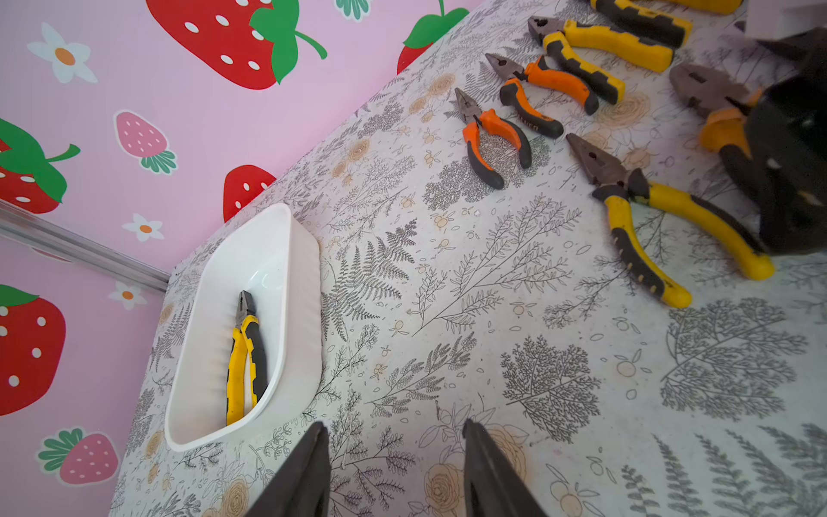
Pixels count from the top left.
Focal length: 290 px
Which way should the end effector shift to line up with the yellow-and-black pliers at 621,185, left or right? Right.
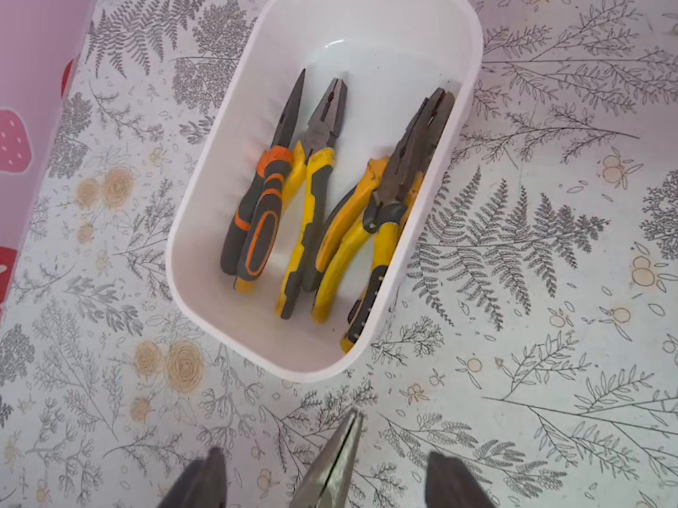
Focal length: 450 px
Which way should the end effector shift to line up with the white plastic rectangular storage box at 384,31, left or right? Right.
